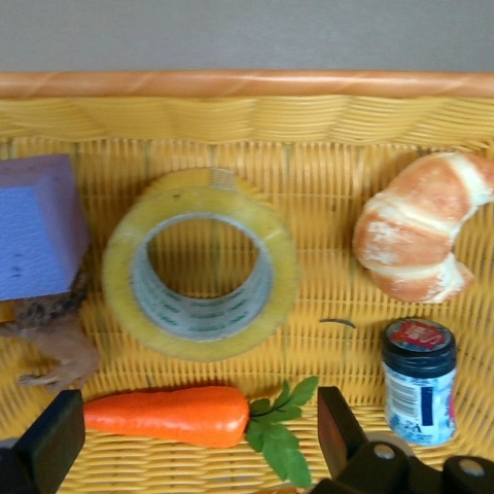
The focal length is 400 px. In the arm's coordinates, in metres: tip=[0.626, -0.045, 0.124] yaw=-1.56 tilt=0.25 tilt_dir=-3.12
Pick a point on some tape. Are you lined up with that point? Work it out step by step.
Tape: pixel (203, 329)
Where the gripper would land: (209, 269)
Error right in the image: about -0.003 m
Error up in the image: about -0.024 m
Image right, in the arm's axes = (cos(yaw), sin(yaw)) = (cos(-1.56), sin(-1.56)) = (0.011, -1.000)
Image up, in the arm's axes = (-sin(yaw), cos(yaw)) = (1.000, 0.011)
Move = error right * image right + error up * image up = -0.003 * (0.011, -1.000) + (-0.024) * (1.000, 0.011) = (-0.024, 0.003) m
Target = tip + move = (0.626, -0.045) + (-0.024, 0.003) = (0.602, -0.042) m
Distance to move = sqrt((-0.024)^2 + 0.003^2) = 0.024 m
Lined up (within 0.02 m)? 0.024 >= 0.02, so no
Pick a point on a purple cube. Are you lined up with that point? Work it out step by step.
Purple cube: pixel (4, 228)
Where the gripper would land: (209, 269)
Error right in the image: about -0.095 m
Error up in the image: about 0.055 m
Image right, in the arm's axes = (cos(yaw), sin(yaw)) = (cos(-1.56), sin(-1.56)) = (0.011, -1.000)
Image up, in the arm's axes = (-sin(yaw), cos(yaw)) = (1.000, 0.011)
Move = error right * image right + error up * image up = -0.095 * (0.011, -1.000) + 0.055 * (1.000, 0.011) = (0.054, 0.096) m
Target = tip + move = (0.626, -0.045) + (0.054, 0.096) = (0.680, 0.051) m
Distance to move = sqrt(0.054^2 + 0.096^2) = 0.110 m
Lined up (within 0.02 m)? 0.110 >= 0.02, so no
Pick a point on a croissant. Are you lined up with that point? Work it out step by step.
Croissant: pixel (409, 225)
Where the gripper would land: (209, 269)
Error right in the image: about 0.114 m
Error up in the image: about 0.047 m
Image right, in the arm's axes = (cos(yaw), sin(yaw)) = (cos(-1.56), sin(-1.56)) = (0.011, -1.000)
Image up, in the arm's axes = (-sin(yaw), cos(yaw)) = (1.000, 0.011)
Move = error right * image right + error up * image up = 0.114 * (0.011, -1.000) + 0.047 * (1.000, 0.011) = (0.048, -0.113) m
Target = tip + move = (0.626, -0.045) + (0.048, -0.113) = (0.674, -0.158) m
Distance to move = sqrt(0.048^2 + (-0.113)^2) = 0.123 m
Lined up (within 0.02 m)? 0.123 >= 0.02, so no
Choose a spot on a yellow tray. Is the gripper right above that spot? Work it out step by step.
Yellow tray: pixel (320, 139)
Where the gripper would land: (209, 269)
Error right in the image: about 0.070 m
Error up in the image: about 0.089 m
Image right, in the arm's axes = (cos(yaw), sin(yaw)) = (cos(-1.56), sin(-1.56)) = (0.011, -1.000)
Image up, in the arm's axes = (-sin(yaw), cos(yaw)) = (1.000, 0.011)
Move = error right * image right + error up * image up = 0.070 * (0.011, -1.000) + 0.089 * (1.000, 0.011) = (0.090, -0.069) m
Target = tip + move = (0.626, -0.045) + (0.090, -0.069) = (0.716, -0.114) m
Distance to move = sqrt(0.090^2 + (-0.069)^2) = 0.113 m
Lined up (within 0.02 m)? 0.113 >= 0.02, so no
